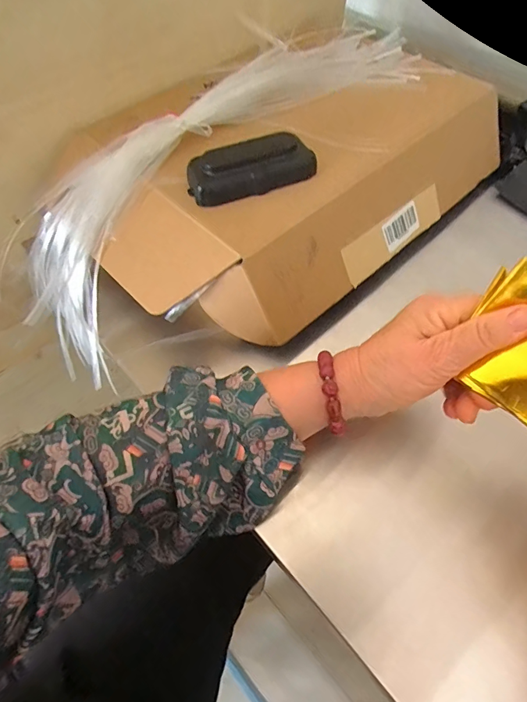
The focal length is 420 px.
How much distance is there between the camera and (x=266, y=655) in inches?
35.40

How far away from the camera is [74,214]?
0.376 meters

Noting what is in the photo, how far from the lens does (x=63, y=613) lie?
287 mm

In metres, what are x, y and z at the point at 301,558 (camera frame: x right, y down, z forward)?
(0.062, 0.343, 0.697)

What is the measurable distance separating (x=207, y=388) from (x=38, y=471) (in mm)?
113

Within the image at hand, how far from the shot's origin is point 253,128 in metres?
0.415

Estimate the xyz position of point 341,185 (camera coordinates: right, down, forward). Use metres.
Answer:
(0.067, -0.143, 0.365)

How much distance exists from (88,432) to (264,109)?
0.346m

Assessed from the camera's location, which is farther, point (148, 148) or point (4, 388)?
point (4, 388)

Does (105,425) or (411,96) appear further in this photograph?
(411,96)

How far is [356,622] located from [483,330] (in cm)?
57.4

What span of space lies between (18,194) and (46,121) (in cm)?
7.9

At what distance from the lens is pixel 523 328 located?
244 millimetres

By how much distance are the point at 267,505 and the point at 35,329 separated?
42.3cm

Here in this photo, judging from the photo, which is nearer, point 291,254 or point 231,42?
point 291,254

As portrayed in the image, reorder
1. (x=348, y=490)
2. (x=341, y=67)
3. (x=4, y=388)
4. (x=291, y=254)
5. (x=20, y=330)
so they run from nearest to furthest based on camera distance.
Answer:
(x=291, y=254) → (x=341, y=67) → (x=20, y=330) → (x=4, y=388) → (x=348, y=490)

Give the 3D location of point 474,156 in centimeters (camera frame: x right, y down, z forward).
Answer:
(22.0, -20.2, 43.9)

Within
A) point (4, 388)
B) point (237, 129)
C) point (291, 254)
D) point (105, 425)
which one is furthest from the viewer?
point (4, 388)

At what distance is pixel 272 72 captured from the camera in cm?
43.0

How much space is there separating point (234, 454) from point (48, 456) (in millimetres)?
115

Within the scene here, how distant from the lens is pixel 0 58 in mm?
347

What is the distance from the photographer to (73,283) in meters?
0.391

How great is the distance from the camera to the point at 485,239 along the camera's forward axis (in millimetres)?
502
